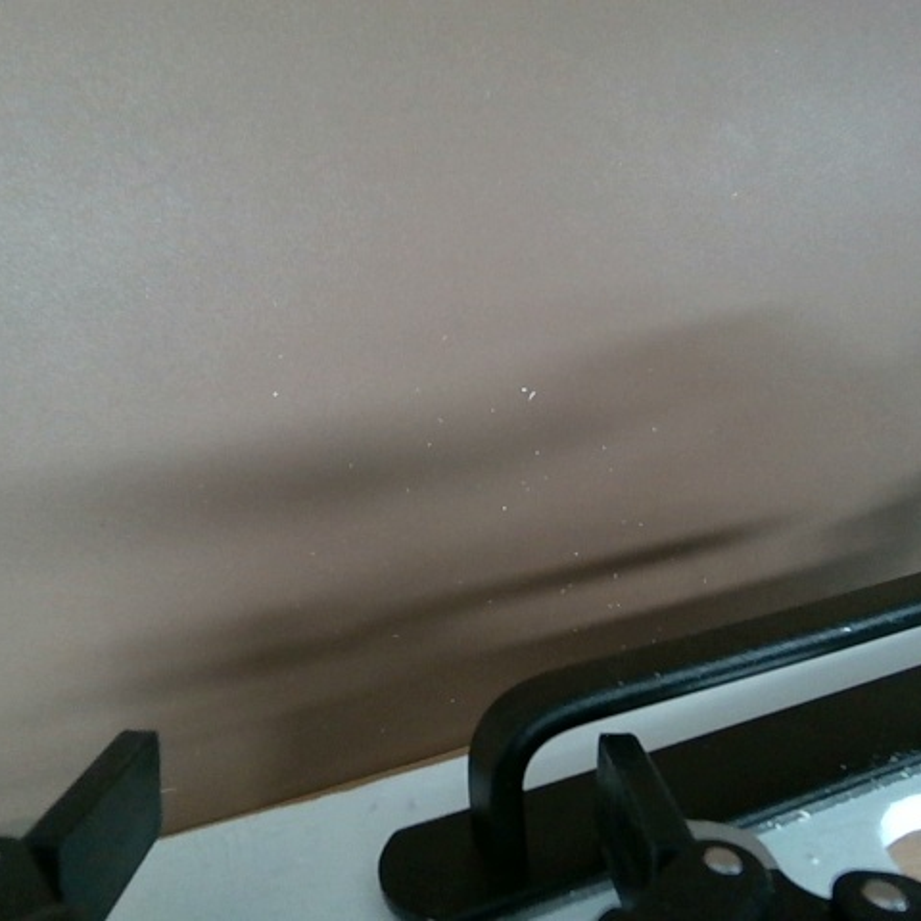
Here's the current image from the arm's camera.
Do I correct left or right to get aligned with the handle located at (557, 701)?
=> right
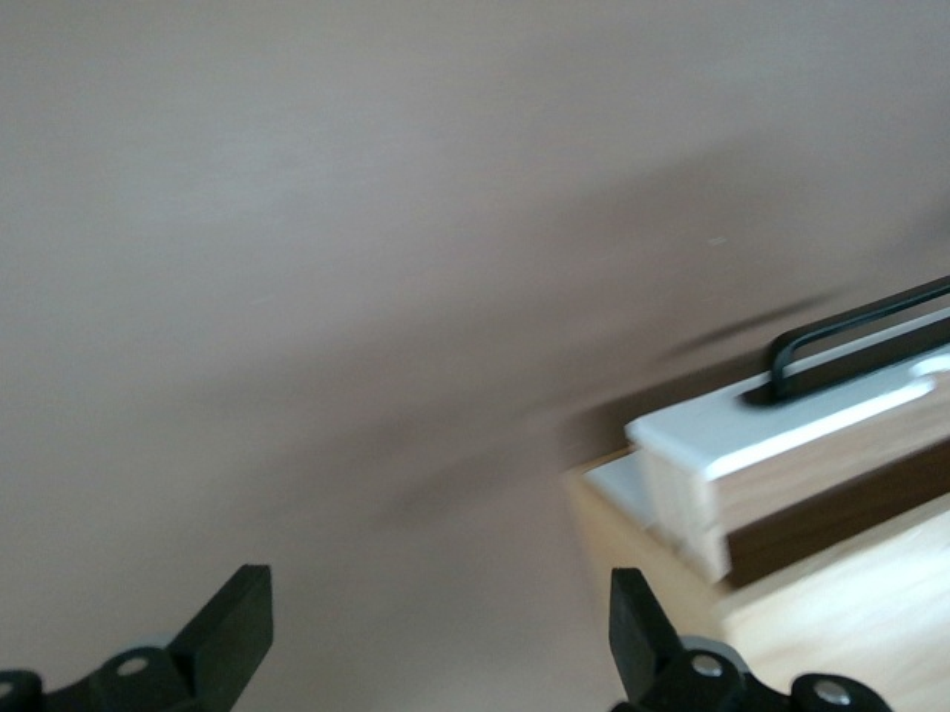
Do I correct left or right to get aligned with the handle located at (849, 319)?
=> right
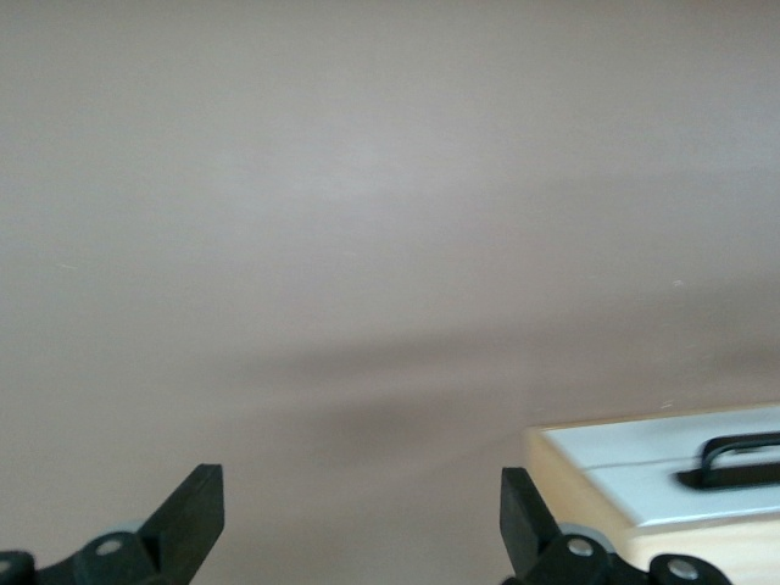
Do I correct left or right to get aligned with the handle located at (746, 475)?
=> right
